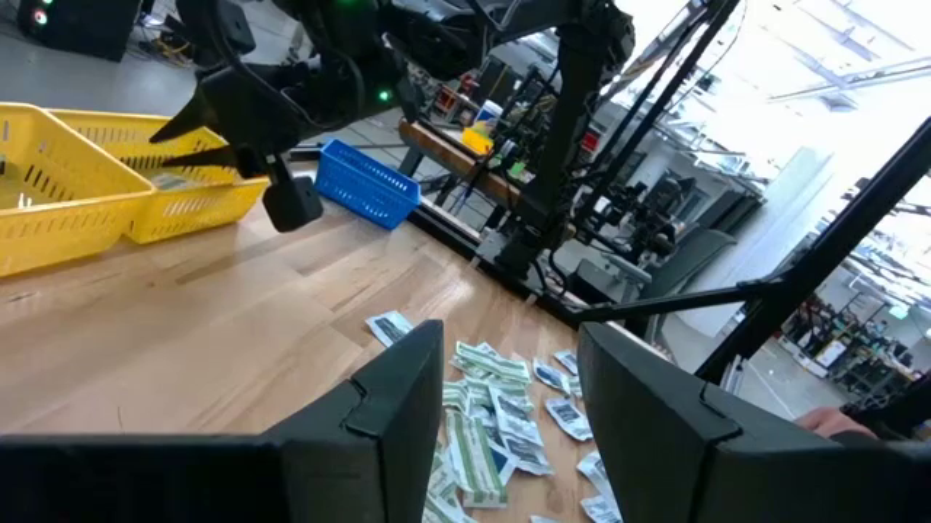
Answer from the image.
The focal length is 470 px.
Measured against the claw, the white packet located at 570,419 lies right.
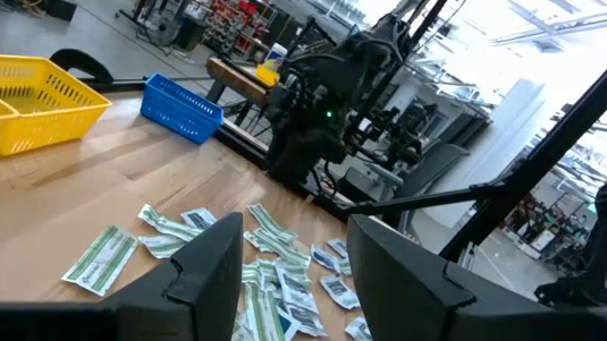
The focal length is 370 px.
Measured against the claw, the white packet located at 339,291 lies right.
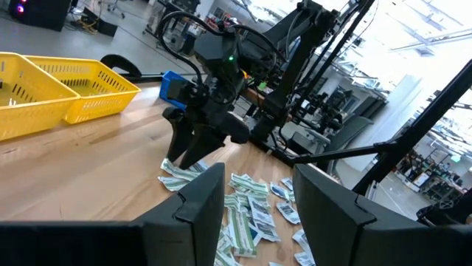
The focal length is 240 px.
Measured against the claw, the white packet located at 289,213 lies right.
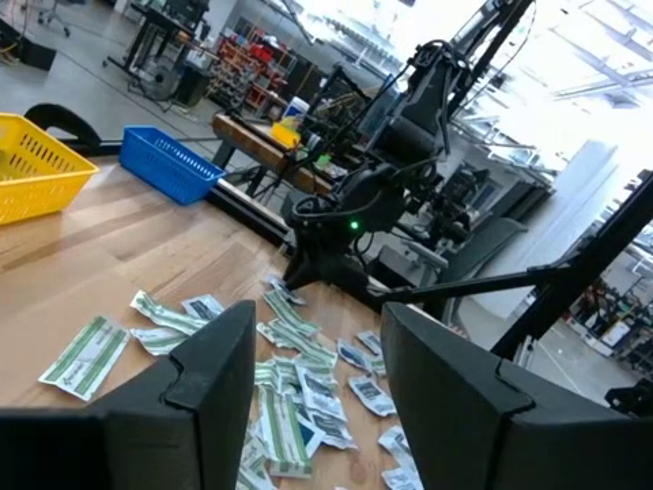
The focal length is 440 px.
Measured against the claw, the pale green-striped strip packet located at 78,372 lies left.
